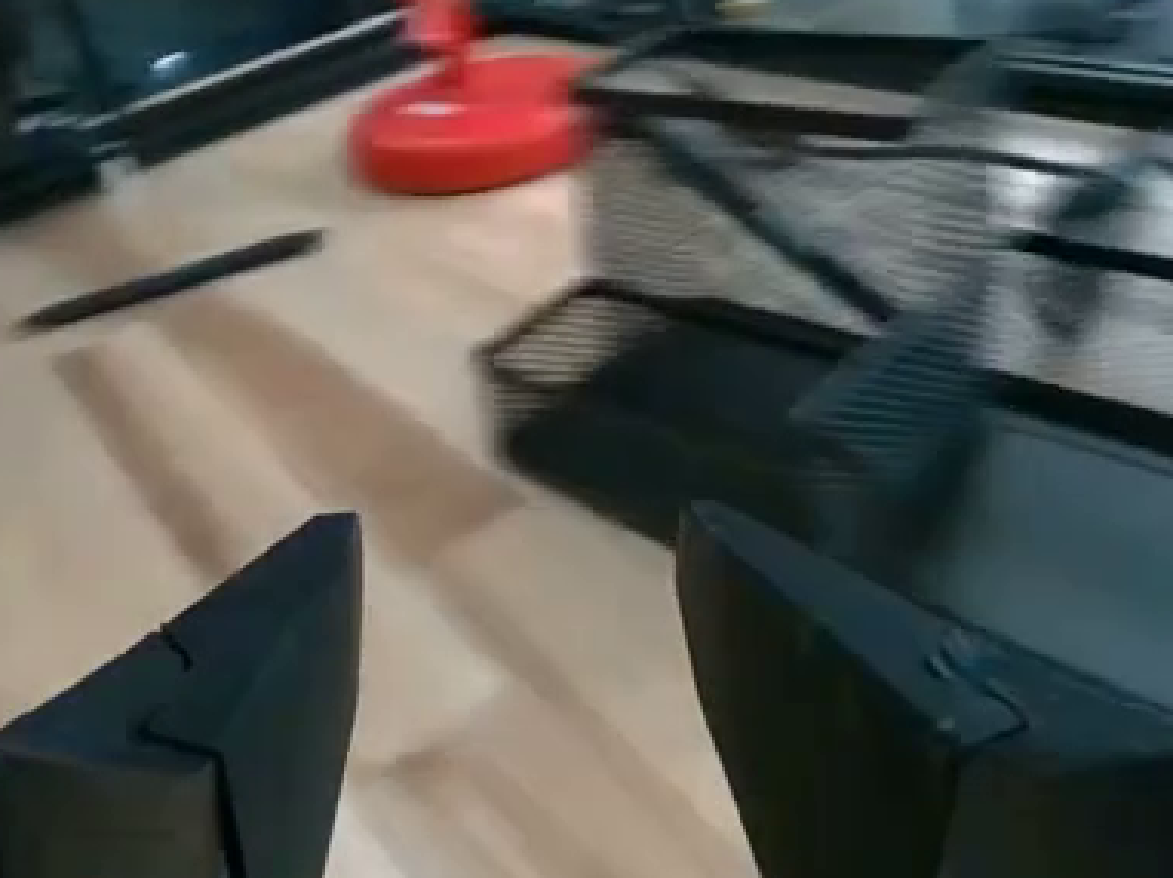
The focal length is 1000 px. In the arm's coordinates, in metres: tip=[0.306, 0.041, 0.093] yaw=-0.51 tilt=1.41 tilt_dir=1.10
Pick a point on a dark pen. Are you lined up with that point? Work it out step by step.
Dark pen: pixel (170, 277)
Spot straight below the gripper: below the image
Error right in the image ≈ -0.162 m
Error up in the image ≈ 0.340 m
Image right, in the arm's axes = (cos(yaw), sin(yaw)) = (cos(-0.51), sin(-0.51)) = (0.873, -0.488)
Image up, in the arm's axes = (-sin(yaw), cos(yaw)) = (0.488, 0.873)
Move = error right · image right + error up · image up = -0.162 · (0.873, -0.488) + 0.340 · (0.488, 0.873) = (0.024, 0.376) m
New position = tip + move = (0.306, 0.041) + (0.024, 0.376) = (0.330, 0.417) m
Distance to move = √(0.024² + 0.376²) = 0.377 m
Lined up (within 0.02 m)? 0.377 ≥ 0.02, so no
